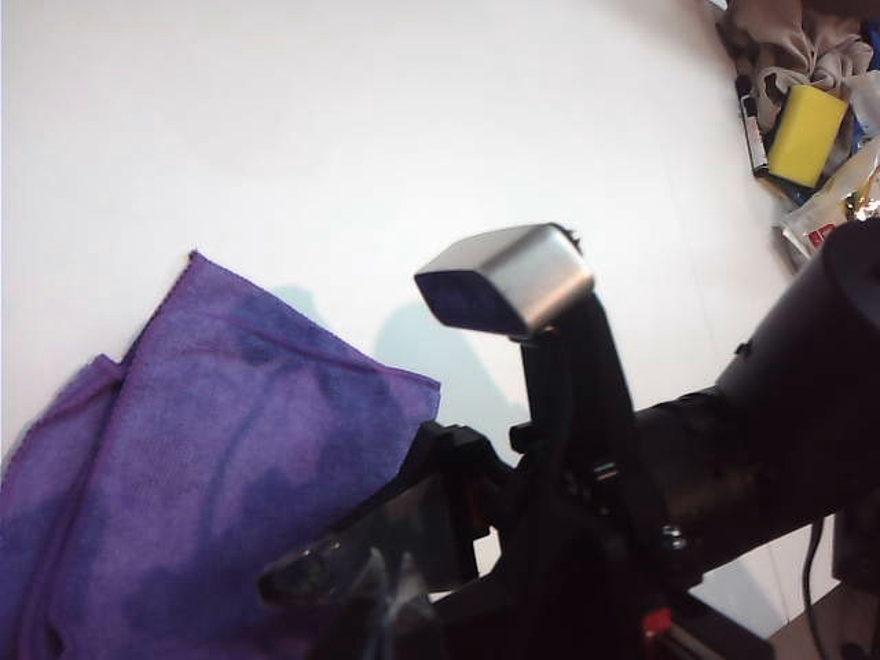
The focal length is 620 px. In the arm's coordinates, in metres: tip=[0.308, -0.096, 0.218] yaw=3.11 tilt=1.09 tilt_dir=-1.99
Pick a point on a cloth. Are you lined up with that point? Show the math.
Cloth: pixel (187, 461)
Going straight down, the gripper lands at: (131, 609)
Error right in the image ≈ 0.008 m
Error up in the image ≈ 0.054 m
Image right, in the arm's axes = (cos(yaw), sin(yaw)) = (cos(3.11), sin(3.11)) = (-1.000, 0.032)
Image up, in the arm's axes = (-sin(yaw), cos(yaw)) = (-0.032, -1.000)
Move = error right × image right + error up × image up = 0.008 × (-1.000, 0.032) + 0.054 × (-0.032, -1.000) = (-0.010, -0.054) m
New position = tip + move = (0.308, -0.096) + (-0.010, -0.054) = (0.298, -0.150) m
Distance to move = √((-0.010)² + (-0.054)²) = 0.055 m
Lined up (within 0.02 m)? 0.055 ≥ 0.02, so no
